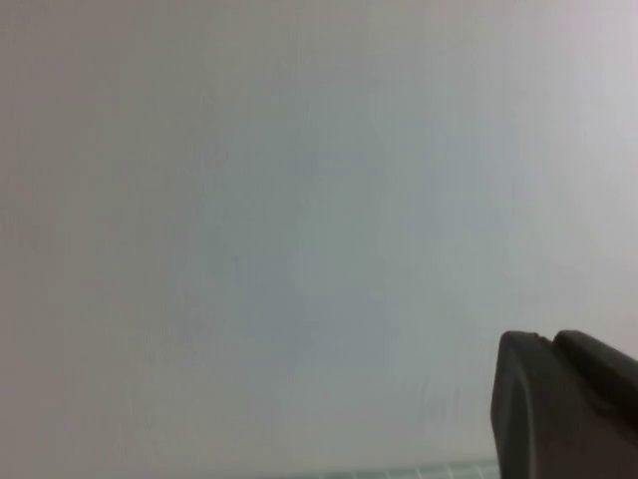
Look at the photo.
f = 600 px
i need the depth for the surface at column 474, row 251
67.3 cm
Depth check: is the surface at column 627, row 343 in front of the surface at column 267, row 197 from the camera's point of view?
nope
What is the distance between the camera and the surface at column 566, row 398?
8.8 cm
What's the z-distance of the surface at column 452, row 259 from the camera?
67.2 cm
Is the surface at column 577, row 223 more distant from the camera than 40 cm?
yep
I'm wondering how far the surface at column 627, row 343 is from the surface at column 474, row 251.
24.1 cm
